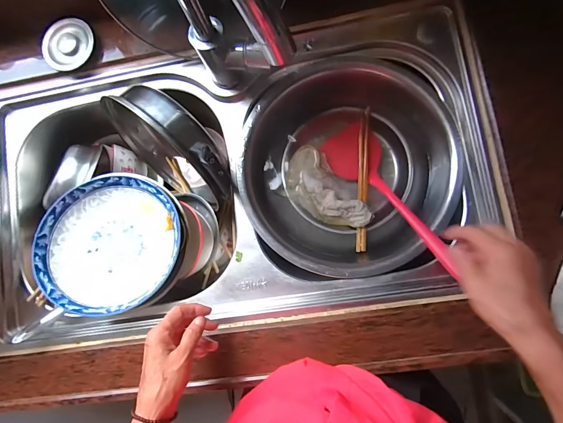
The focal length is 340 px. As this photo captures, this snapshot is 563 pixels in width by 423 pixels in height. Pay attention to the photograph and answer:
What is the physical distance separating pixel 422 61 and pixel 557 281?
34.2 cm

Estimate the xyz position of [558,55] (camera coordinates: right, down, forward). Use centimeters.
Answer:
(37.1, -20.8, 44.9)

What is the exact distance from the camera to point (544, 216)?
1.425ft

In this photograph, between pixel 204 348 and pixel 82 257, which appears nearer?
pixel 204 348

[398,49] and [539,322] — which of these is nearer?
[539,322]

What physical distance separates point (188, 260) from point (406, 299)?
0.325m

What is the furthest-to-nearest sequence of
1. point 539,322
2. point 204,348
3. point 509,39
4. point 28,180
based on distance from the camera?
point 28,180 → point 509,39 → point 204,348 → point 539,322

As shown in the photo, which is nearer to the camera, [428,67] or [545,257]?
[545,257]

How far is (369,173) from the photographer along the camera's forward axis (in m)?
0.550

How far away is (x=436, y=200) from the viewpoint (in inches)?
19.56

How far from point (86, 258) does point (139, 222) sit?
0.093m

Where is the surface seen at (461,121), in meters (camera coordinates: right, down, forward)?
(0.255, -0.126, 0.475)

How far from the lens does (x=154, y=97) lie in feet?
1.528

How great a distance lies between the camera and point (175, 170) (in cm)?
64.6

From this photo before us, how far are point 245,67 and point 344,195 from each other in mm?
247

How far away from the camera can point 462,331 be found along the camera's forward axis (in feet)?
1.394

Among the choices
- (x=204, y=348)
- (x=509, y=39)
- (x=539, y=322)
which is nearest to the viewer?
(x=539, y=322)

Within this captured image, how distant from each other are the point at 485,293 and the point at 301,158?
0.346 m

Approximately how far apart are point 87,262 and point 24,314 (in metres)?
0.136

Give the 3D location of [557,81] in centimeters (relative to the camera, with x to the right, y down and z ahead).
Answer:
(36.9, -17.4, 45.1)

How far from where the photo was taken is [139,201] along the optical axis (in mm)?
537

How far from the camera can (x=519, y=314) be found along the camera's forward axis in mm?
286

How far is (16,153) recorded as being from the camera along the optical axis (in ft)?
1.835
